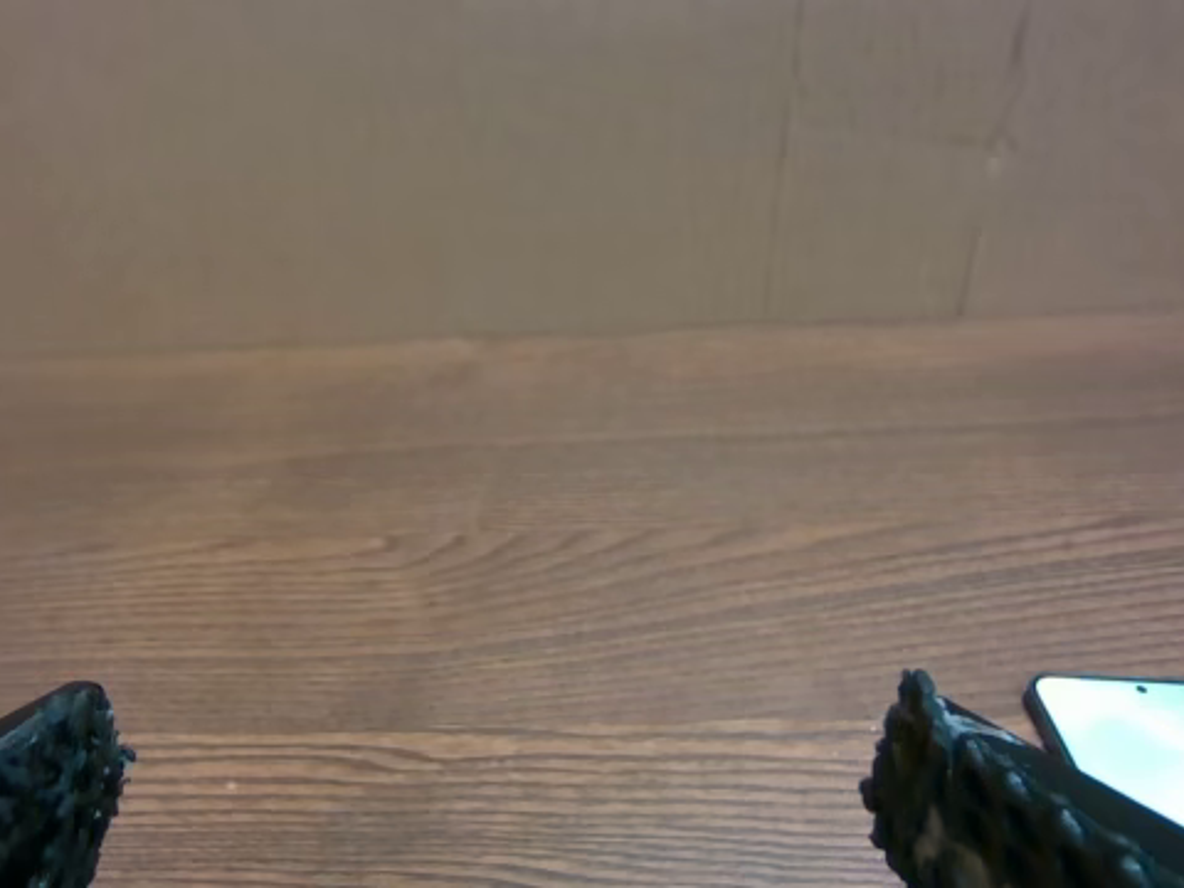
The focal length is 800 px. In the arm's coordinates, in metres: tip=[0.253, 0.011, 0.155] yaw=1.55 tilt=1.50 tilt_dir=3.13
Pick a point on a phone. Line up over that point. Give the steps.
Phone: pixel (1175, 741)
Where the gripper would land: below the image
Error right in the image ≈ 0.218 m
Error up in the image ≈ 0.117 m
Image right, in the arm's axes = (cos(yaw), sin(yaw)) = (cos(1.55), sin(1.55)) = (0.021, 1.000)
Image up, in the arm's axes = (-sin(yaw), cos(yaw)) = (-1.000, 0.021)
Move = error right × image right + error up × image up = 0.218 × (0.021, 1.000) + 0.117 × (-1.000, 0.021) = (-0.112, 0.220) m
Target = tip + move = (0.253, 0.011) + (-0.112, 0.220) = (0.141, 0.231) m
Length of the move = √((-0.112)² + 0.220²) = 0.247 m
Lined up already (within 0.02 m)? 0.247 ≥ 0.02, so no
